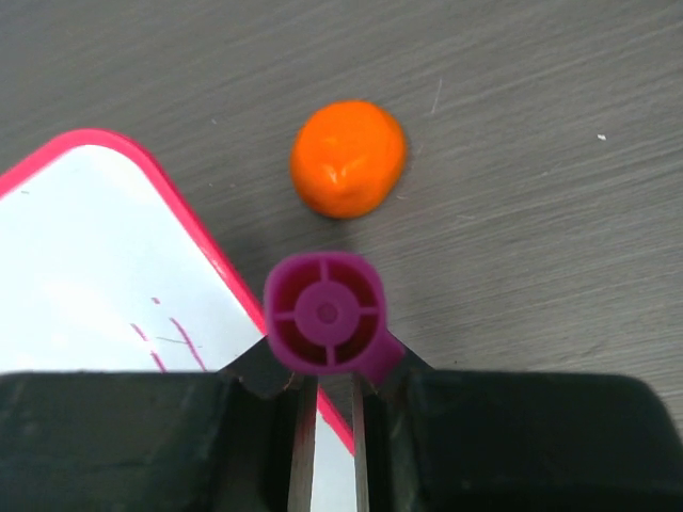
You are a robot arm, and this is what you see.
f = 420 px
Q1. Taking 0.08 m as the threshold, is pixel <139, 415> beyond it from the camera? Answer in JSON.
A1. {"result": false}

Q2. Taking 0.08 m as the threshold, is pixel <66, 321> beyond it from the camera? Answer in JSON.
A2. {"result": true}

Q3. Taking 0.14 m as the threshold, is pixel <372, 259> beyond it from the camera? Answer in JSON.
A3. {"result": true}

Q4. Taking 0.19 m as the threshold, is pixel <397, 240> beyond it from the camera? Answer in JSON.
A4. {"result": true}

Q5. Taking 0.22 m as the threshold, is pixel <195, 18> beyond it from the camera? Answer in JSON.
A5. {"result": true}

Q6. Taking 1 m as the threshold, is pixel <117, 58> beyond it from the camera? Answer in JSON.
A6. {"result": false}

